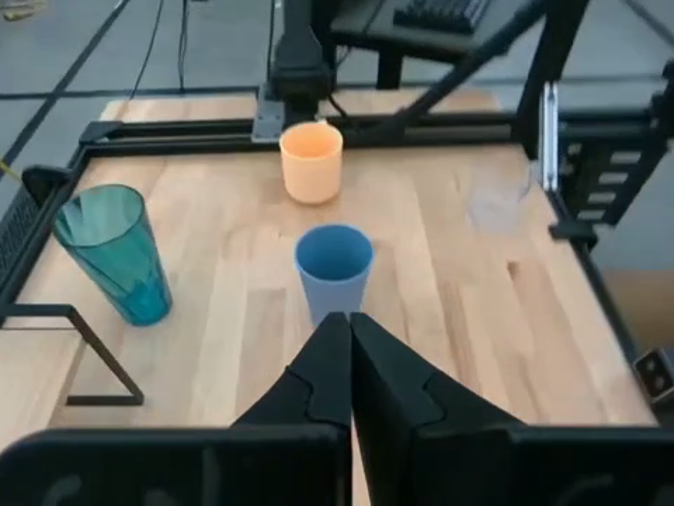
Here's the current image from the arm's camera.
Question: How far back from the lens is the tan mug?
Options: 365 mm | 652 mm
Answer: 652 mm

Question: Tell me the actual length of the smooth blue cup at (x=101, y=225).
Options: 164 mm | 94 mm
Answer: 164 mm

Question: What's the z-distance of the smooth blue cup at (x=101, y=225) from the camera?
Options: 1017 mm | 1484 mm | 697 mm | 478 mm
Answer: 478 mm

